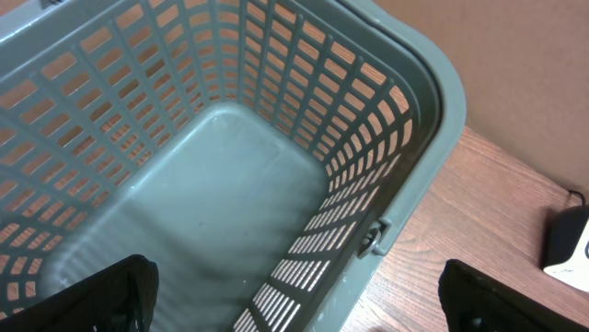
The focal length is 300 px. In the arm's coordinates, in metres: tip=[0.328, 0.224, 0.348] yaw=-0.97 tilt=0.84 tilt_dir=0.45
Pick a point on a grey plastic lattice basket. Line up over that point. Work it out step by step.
Grey plastic lattice basket: at (232, 129)
Where the gripper would land: (253, 279)
Error right in the picture ≈ -0.046 m
Error up in the picture ≈ 0.219 m
Picture right, in the arm's axes = (cos(yaw), sin(yaw)) = (cos(-0.97), sin(-0.97)) = (0.565, -0.825)
Picture up, in the arm's axes = (-sin(yaw), cos(yaw)) = (0.825, 0.565)
Move = error right · picture right + error up · picture up = -0.046 · (0.565, -0.825) + 0.219 · (0.825, 0.565) = (0.155, 0.162) m
Target = tip + move = (0.328, 0.224) + (0.155, 0.162) = (0.483, 0.386) m
Distance to move = √(0.155² + 0.162²) = 0.224 m
Lined up already (within 0.02 m)? 0.224 ≥ 0.02, so no
